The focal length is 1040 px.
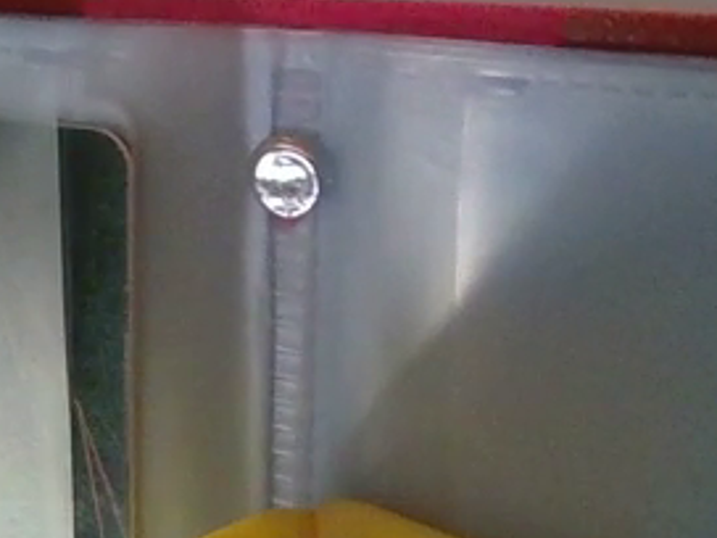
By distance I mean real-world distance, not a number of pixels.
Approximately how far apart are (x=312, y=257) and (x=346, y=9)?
0.021 m

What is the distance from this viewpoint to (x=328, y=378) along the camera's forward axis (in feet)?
0.298

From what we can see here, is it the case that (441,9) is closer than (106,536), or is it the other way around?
(441,9)

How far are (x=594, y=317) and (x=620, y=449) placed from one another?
0.036 ft

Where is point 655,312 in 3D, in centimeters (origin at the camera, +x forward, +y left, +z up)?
(8.0, -2.2, -0.3)

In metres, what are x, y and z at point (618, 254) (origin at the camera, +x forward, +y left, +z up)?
(0.080, -0.019, 0.001)

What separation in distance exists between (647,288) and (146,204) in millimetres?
43

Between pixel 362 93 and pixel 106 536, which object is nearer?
pixel 362 93

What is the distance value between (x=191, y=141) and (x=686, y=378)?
44 millimetres

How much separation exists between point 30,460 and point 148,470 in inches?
0.55

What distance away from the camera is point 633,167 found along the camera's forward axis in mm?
77

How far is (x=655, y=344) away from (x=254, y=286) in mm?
33

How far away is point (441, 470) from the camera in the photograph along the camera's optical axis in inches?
3.55

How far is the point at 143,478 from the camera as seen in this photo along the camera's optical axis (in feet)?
0.330

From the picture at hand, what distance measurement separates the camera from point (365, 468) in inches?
3.64

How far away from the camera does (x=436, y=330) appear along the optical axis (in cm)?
8.7

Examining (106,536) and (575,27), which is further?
(106,536)

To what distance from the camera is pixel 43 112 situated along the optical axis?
93mm

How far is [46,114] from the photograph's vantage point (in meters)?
0.093

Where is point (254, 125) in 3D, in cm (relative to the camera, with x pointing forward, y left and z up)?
(8.7, 0.9, 1.2)

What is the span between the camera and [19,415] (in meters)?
0.103
